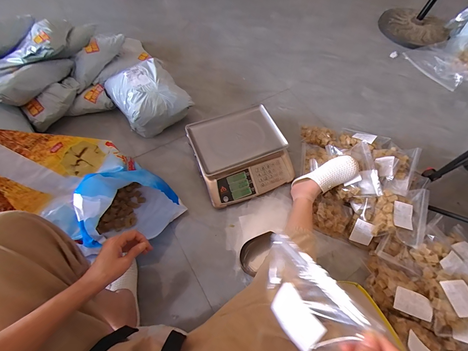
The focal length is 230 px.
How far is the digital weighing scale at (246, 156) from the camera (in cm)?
88.7
